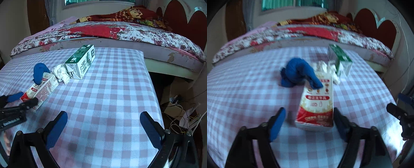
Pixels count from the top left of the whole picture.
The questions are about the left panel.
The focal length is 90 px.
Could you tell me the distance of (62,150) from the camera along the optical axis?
4.17 inches

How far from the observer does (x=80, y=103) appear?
7.07 inches

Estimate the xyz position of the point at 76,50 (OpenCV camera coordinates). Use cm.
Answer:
(-12.9, -16.1, 39.0)

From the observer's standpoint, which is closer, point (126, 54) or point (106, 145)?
point (106, 145)

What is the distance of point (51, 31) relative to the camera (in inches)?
25.11

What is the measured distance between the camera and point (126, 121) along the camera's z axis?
5.71 inches

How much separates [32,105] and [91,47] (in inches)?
9.40

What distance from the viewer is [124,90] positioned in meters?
0.199

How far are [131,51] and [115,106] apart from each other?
0.955ft

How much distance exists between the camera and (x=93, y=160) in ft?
0.318

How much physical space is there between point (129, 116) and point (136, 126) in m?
0.023

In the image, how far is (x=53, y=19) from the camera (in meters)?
1.344

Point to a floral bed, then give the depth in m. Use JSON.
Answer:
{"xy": [130, 30], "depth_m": 0.410}

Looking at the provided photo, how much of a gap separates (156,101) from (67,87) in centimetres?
22.0

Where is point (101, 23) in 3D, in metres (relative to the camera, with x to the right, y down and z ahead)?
(-0.017, -0.480, 0.588)

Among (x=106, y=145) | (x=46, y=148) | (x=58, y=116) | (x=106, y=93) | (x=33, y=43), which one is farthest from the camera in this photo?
(x=33, y=43)

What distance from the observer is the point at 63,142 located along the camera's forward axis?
118 mm

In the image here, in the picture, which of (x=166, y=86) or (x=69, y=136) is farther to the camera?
(x=166, y=86)
